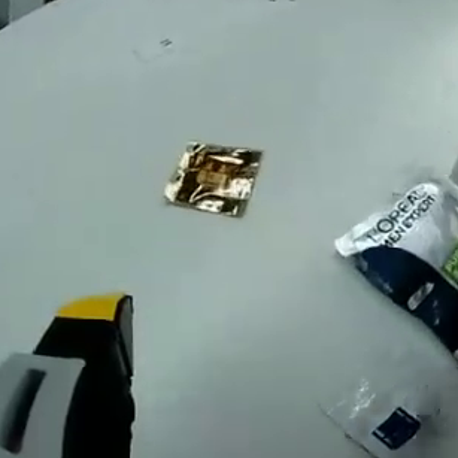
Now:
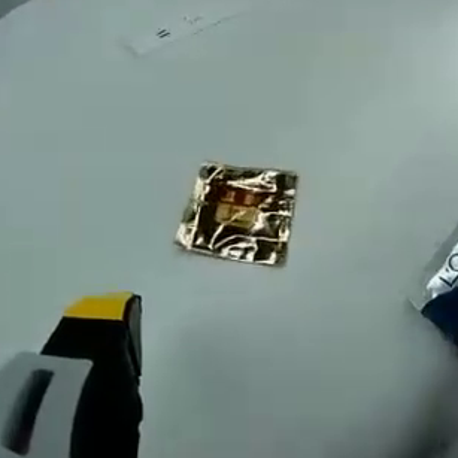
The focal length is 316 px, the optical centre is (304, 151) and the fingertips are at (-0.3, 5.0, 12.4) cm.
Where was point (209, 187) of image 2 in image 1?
[193, 159]
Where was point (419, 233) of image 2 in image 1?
[355, 201]
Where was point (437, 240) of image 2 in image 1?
[371, 208]
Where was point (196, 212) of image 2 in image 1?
[181, 176]
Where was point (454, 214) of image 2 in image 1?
[388, 189]
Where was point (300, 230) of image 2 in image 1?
[259, 192]
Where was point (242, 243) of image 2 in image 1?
[213, 199]
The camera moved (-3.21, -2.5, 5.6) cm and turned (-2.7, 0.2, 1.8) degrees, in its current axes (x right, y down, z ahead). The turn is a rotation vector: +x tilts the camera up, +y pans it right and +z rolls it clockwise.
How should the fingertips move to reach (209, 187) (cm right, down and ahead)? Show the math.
Same point in image 1: (193, 159)
Lens distortion: small
Corrected for the turn = (193, 159) rotated by (2.7, -0.2, -1.8) degrees = (192, 148)
Shift in y = 148 - 187 = -39 px
Pixels from centre = 148 - 151 = -3 px
Depth = (focal length * move down - pixels from centre * move ahead) / shift = (316 * (-2.5) - (-3) * 5.6) / (-39) = (-790 - (-16.8)) / (-39) = -773.2 / (-39) = 19.8 cm
Right of the camera ≈ -6.2 cm
Down from the camera ≈ 2.4 cm
Offset = (right, down, depth) - fingertips = (-6.2, 2.4, 19.8) - (-0.3, 5.0, 12.4) = (-5.9, -2.6, 7.4) cm
Is that point where the fingertips would close? no
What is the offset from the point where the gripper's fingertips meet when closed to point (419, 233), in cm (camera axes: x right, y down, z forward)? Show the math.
Same point in image 1: (355, 201)
Lens distortion: too large to triangulate
Depth by eye ≈ 17.9 cm
Right of the camera ≈ 7.0 cm
Down from the camera ≈ 5.0 cm
Offset = (right, down, depth) - fingertips = (7.0, 5.0, 17.9) - (-0.3, 5.0, 12.4) = (7.3, 0.0, 5.5) cm
Is that point where the fingertips would close? no
